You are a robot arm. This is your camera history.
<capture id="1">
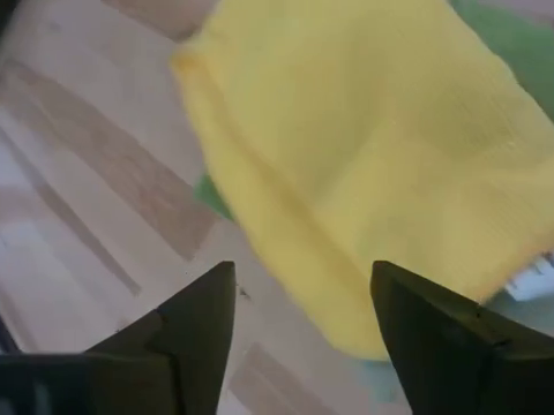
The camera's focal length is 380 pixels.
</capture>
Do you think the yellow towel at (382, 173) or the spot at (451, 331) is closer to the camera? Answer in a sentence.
The spot at (451, 331) sits closer.
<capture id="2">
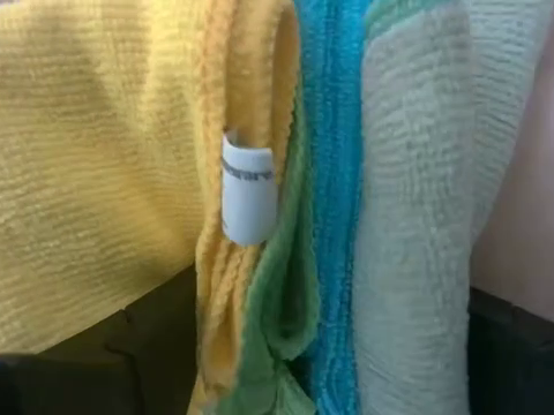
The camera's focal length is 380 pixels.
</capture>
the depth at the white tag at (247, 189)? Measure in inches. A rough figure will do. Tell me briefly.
Depth: 3 inches.
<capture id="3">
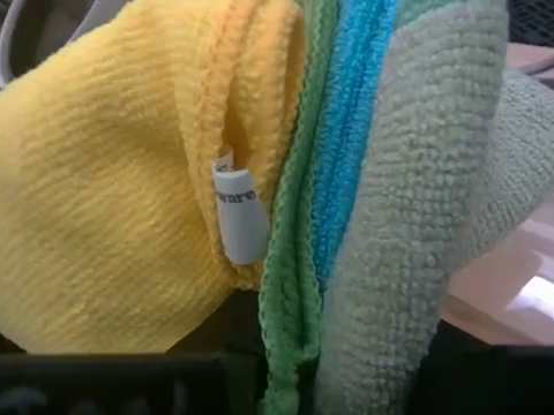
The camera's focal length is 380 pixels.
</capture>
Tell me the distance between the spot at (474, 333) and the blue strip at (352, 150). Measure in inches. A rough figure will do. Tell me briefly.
About 6 inches.
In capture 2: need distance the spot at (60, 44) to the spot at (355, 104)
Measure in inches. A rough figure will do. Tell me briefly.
3 inches
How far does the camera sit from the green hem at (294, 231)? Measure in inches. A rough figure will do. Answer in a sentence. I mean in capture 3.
The green hem at (294, 231) sits about 3 inches away.
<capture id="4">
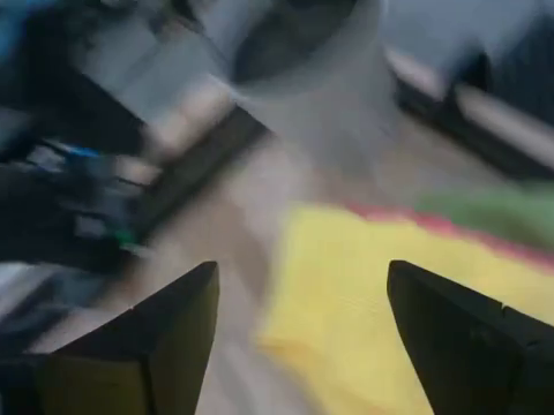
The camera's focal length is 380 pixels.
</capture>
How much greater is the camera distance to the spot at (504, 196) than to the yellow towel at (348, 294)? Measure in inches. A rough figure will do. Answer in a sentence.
It's 4 inches farther away.
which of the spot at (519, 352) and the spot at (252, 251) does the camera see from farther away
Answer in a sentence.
My answer is the spot at (252, 251).
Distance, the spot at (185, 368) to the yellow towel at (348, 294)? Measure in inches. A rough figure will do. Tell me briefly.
Roughly 5 inches in a straight line.
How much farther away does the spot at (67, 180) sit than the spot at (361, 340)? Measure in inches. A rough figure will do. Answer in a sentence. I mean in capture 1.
The gap is 8 inches.
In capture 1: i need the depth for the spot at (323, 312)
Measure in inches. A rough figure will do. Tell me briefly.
7 inches from the camera.
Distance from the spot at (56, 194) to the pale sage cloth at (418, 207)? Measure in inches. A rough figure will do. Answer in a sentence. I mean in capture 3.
It comes to 3 inches.
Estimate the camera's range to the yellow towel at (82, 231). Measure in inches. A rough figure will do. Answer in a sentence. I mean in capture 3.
Its depth is about 3 inches.
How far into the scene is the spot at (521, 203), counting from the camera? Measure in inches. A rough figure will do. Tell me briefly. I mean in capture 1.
Somewhere near 6 inches.
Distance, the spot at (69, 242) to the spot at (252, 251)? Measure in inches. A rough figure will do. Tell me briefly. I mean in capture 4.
~7 inches
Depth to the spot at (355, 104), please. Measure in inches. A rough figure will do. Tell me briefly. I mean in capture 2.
About 3 inches.
